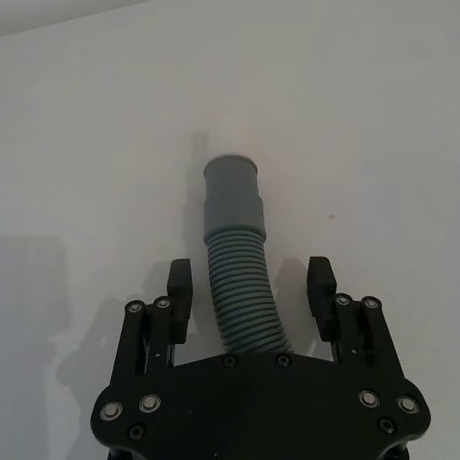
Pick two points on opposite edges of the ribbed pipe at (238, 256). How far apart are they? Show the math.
True span ≈ 2.5 cm
Endpoints: (208, 262), (265, 251)
Apparent span = √((265 − 208)² + (262 − 251)²) = 58 px
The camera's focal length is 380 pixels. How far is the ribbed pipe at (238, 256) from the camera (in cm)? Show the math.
Distance from the camera = focal length × true span ÷ apparent span = 380 × 2.5 ÷ 58 = 16.4 cm
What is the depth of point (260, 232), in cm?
17.1
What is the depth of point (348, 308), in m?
0.148
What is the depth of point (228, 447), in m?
0.091
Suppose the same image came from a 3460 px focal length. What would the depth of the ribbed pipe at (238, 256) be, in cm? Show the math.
Distance from the camera = focal length × true span ÷ apparent span = 3460 × 2.5 ÷ 58 = 149.1 cm
